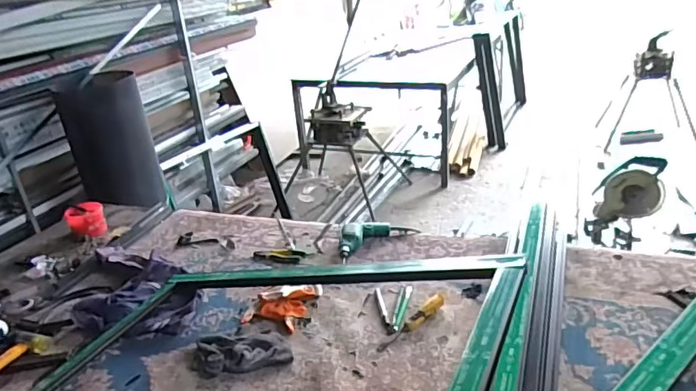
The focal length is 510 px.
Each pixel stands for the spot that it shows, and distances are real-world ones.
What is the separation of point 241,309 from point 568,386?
783 millimetres

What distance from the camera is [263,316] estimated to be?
128.2 cm

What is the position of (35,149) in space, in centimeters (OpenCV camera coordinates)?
(-132.8, -19.3, 217.4)

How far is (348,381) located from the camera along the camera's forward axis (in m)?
1.05

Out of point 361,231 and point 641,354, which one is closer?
point 641,354

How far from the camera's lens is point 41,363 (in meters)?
1.21

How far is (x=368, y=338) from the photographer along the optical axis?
1.18 metres

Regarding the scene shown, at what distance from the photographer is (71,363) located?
116.2 cm

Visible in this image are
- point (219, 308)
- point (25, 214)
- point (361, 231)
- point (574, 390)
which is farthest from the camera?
point (25, 214)

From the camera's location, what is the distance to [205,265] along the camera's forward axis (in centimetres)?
156.1

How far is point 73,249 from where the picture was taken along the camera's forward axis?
69.72 inches

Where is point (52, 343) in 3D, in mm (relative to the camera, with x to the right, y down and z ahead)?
(-729, 366, 1262)

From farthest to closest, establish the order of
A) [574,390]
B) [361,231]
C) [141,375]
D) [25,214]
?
1. [25,214]
2. [361,231]
3. [141,375]
4. [574,390]

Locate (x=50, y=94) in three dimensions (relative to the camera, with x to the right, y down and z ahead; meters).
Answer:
(-1.275, -0.431, 2.191)

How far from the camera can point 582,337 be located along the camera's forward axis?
112.2 centimetres

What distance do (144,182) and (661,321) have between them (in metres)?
2.01

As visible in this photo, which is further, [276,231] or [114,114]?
[114,114]

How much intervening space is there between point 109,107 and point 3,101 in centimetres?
39.1

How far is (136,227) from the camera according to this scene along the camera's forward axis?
5.981ft

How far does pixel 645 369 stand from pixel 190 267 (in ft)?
3.87

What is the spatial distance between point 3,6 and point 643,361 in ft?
7.89

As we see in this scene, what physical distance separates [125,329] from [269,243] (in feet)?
1.75
